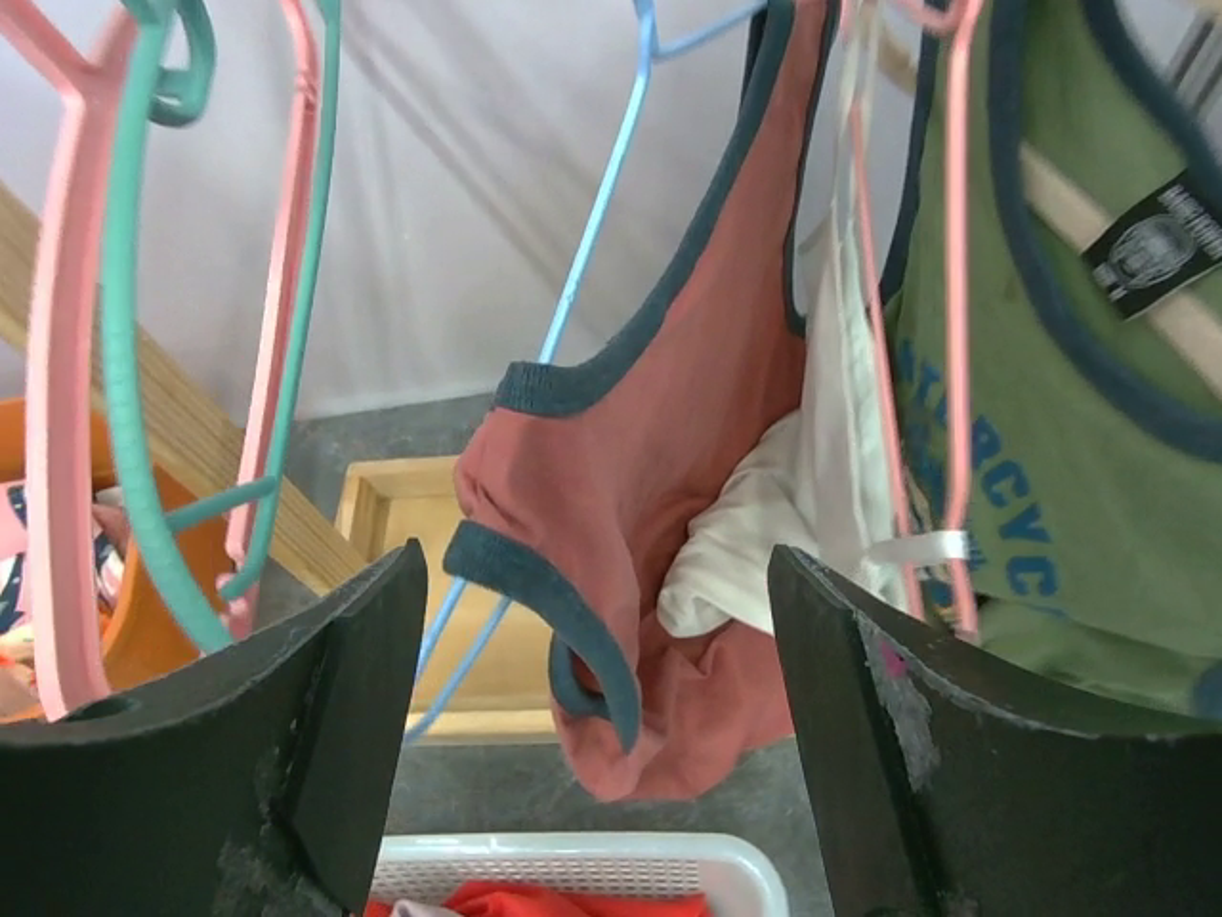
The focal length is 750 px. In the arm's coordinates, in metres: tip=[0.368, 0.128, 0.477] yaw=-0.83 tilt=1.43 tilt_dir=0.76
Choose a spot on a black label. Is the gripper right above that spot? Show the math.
Black label: pixel (1165, 243)
Spot straight below the gripper: (688, 826)
Offset right in the picture ≈ 0.203 m
Offset up in the picture ≈ 0.151 m
Picture right, in the arm's axes = (cos(yaw), sin(yaw)) = (cos(-0.83), sin(-0.83)) = (0.675, -0.738)
Picture up, in the arm's axes = (-sin(yaw), cos(yaw)) = (0.738, 0.675)
Move = offset right × picture right + offset up × picture up = 0.203 × (0.675, -0.738) + 0.151 × (0.738, 0.675) = (0.248, -0.048) m
Target = tip + move = (0.368, 0.128) + (0.248, -0.048) = (0.616, 0.080) m
Length of the move = √(0.248² + (-0.048)²) = 0.253 m
Lined up (within 0.02 m)? 0.253 ≥ 0.02, so no
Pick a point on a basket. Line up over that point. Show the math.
Basket: pixel (422, 868)
Spot straight below the gripper: (688, 826)
Offset right in the picture ≈ -0.166 m
Offset up in the picture ≈ -0.029 m
Picture right, in the arm's axes = (cos(yaw), sin(yaw)) = (cos(-0.83), sin(-0.83)) = (0.675, -0.738)
Picture up, in the arm's axes = (-sin(yaw), cos(yaw)) = (0.738, 0.675)
Move = offset right × picture right + offset up × picture up = -0.166 × (0.675, -0.738) + (-0.029) × (0.738, 0.675) = (-0.133, 0.103) m
Target = tip + move = (0.368, 0.128) + (-0.133, 0.103) = (0.235, 0.231) m
Length of the move = √((-0.133)² + 0.103²) = 0.168 m
Lined up already (within 0.02 m)? 0.168 ≥ 0.02, so no
